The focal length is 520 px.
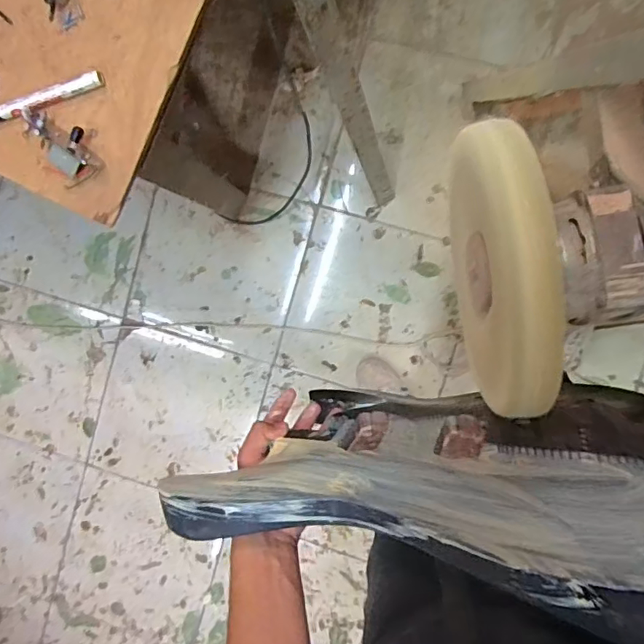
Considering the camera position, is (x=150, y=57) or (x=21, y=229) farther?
(x=21, y=229)

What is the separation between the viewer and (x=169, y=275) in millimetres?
1249

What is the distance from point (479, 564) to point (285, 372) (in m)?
0.949

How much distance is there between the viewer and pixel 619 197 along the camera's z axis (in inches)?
17.61

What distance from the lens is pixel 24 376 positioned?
4.263ft

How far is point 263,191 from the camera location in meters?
1.195

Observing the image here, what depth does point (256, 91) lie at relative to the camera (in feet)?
3.899

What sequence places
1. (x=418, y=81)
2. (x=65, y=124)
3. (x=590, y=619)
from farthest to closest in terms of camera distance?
(x=418, y=81), (x=65, y=124), (x=590, y=619)

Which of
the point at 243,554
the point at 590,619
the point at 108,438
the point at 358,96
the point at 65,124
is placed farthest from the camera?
the point at 108,438

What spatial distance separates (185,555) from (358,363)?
0.696 m

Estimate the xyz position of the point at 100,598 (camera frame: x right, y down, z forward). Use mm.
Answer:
(-582, 721, 1359)

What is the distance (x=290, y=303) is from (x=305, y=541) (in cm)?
58.8

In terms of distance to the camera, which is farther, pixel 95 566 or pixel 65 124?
pixel 95 566

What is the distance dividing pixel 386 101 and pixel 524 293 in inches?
36.06

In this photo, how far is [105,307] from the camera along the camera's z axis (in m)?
1.271

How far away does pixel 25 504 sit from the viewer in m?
1.330

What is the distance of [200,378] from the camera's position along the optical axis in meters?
1.305

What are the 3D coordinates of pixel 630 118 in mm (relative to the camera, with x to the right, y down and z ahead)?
(329, -219, 569)

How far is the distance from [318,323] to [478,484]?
87.5cm

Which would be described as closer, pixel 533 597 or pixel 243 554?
pixel 533 597

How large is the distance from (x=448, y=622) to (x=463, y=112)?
1.022 m

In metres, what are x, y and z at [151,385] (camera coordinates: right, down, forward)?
(-0.435, 0.161, 1.306)

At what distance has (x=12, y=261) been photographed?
1.256m
